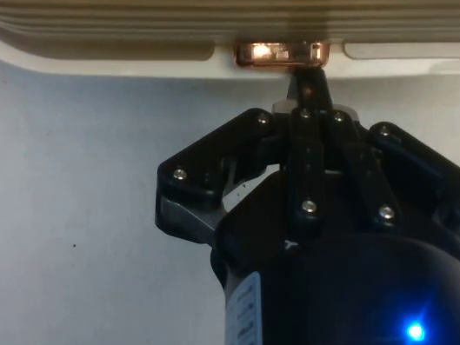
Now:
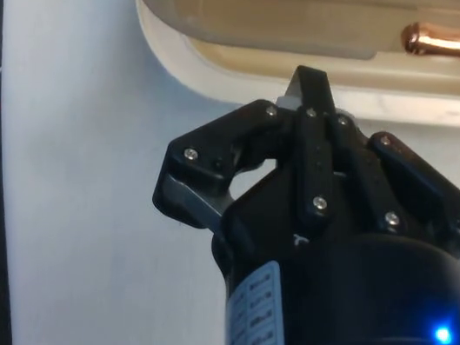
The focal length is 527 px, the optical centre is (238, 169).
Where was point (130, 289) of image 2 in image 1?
[21, 332]
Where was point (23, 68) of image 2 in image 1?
out of view
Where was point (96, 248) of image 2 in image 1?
out of view
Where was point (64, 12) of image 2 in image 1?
out of view
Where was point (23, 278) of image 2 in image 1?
out of view
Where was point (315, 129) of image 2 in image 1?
moved
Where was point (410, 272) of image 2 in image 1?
on the gripper
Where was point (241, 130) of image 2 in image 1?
moved
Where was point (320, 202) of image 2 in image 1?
moved
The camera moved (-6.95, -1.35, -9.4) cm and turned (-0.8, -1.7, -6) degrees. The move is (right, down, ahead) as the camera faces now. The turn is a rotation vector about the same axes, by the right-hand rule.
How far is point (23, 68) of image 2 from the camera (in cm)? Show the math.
Match in image 1: out of view, so can't triangulate
Depth by eye ≈ 50.3 cm
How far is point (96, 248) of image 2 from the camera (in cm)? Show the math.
Match in image 1: out of view, so can't triangulate
Depth by eye ≈ 54.3 cm
